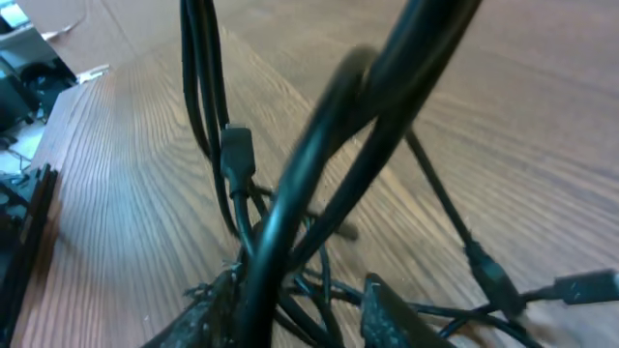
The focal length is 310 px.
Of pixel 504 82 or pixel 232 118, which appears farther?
pixel 232 118

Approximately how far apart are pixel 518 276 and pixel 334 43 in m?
0.43

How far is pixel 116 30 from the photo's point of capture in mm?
745

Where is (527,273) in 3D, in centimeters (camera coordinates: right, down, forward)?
(14.2, 6.5, 20.0)

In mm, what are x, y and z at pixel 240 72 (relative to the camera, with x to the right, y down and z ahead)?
(-115, -172, 540)

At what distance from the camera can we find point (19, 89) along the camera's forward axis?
304.9cm

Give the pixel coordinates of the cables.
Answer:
(289, 193)

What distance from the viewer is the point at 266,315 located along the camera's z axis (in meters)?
0.08

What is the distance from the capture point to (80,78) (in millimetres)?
763

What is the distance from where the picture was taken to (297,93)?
439 millimetres

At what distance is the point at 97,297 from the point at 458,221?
316 mm

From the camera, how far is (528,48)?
0.37 meters

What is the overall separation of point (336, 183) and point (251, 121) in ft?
0.57

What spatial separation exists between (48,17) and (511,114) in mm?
901

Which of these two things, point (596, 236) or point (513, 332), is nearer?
point (513, 332)

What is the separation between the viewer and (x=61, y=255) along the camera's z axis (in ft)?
1.10

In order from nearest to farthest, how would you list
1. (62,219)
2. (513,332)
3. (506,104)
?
(513,332)
(506,104)
(62,219)

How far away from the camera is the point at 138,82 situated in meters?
0.65
